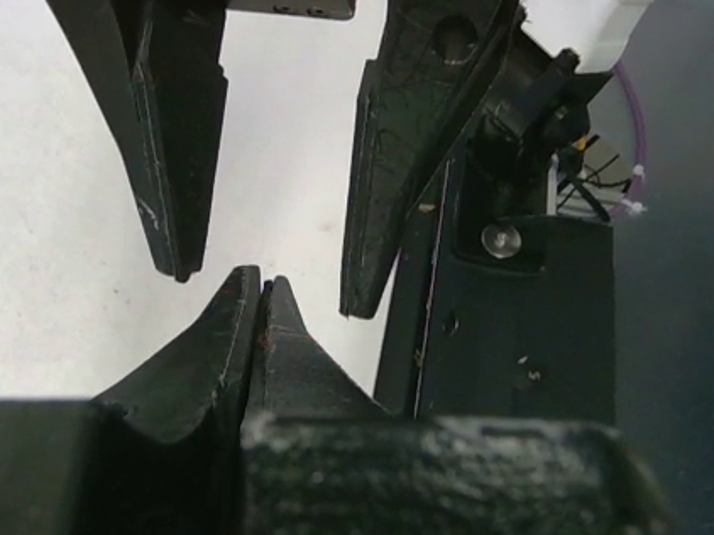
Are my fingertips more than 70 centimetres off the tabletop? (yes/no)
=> No
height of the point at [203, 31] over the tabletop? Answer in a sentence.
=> It's 34.5 centimetres up.
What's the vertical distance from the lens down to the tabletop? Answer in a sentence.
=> The camera is at 46.8 centimetres.
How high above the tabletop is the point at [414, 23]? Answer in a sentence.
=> Its height is 38.3 centimetres.
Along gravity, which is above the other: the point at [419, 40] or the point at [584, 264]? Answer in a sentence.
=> It's the point at [419, 40].
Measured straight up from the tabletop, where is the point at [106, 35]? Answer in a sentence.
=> Its height is 36.6 centimetres.
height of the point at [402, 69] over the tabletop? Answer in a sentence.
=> It's 37.2 centimetres up.
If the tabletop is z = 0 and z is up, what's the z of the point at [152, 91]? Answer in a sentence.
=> Its height is 35.3 centimetres.
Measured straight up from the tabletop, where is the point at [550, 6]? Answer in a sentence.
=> Its height is 17.4 centimetres.
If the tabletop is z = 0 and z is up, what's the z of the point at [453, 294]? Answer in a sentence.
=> Its height is 0.0 centimetres.
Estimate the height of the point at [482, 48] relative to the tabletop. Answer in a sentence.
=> Its height is 37.9 centimetres.
